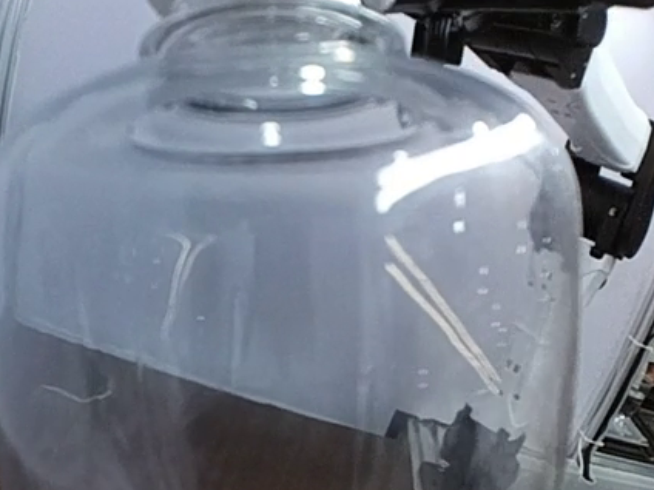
Prompt: how far the surface at (623,255) from the surface at (606,73)
Tell me briefly.
Response: It's about 0.178 m.

Prompt: please estimate depth for the surface at (606,73)
Tell me briefly.
Response: Roughly 0.296 m from the viewpoint.

Prompt: Find the distance between the surface at (623,255) and the camera. Tell me briefly.
Response: Roughly 0.404 m from the viewpoint.

Prompt: Check if the surface at (622,439) is closer to camera than the surface at (651,483). True or false?
Response: False

Prompt: Distance of the surface at (606,251) from camera < 0.77 m? True or false?
Response: True

